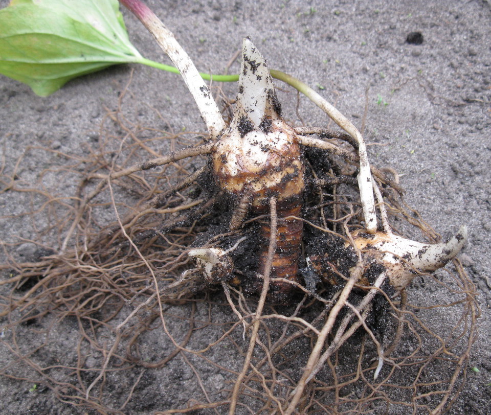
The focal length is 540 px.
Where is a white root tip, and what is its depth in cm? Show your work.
Location: (409, 254)
Edges: (364, 254), (458, 252)
Span in pixels = sqrt((458 - 364)**2 + (254 - 252)**2) = 94 px
True span ~ 3.0 cm
Depth = focal length * true span / span in pixels = 540 * 3.0 / 94 = 17.2 cm
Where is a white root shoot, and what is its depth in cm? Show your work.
Location: (358, 139)
Edges: (275, 70), (375, 230)
Span in pixels = sqrt((375 - 275)**2 + (230 - 70)**2) = 189 px
True span ~ 6.6 cm
Depth = focal length * true span / span in pixels = 540 * 6.6 / 189 = 18.9 cm
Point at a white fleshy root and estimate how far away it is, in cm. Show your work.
Location: (258, 138)
Edges: (249, 40), (261, 202)
Span in pixels = sqrt((261 - 249)**2 + (202 - 40)**2) = 162 px
True span ~ 5.4 cm
Depth = focal length * true span / span in pixels = 540 * 5.4 / 162 = 18.0 cm
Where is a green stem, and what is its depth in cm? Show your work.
Location: (177, 71)
Edges: (137, 61), (237, 80)
Span in pixels = sqrt((237 - 137)**2 + (80 - 61)**2) = 102 px
True span ~ 4.5 cm
Depth = focal length * true span / span in pixels = 540 * 4.5 / 102 = 23.8 cm
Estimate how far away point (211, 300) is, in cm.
20.3
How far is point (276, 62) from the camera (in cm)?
25.1
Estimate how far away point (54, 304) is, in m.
0.21
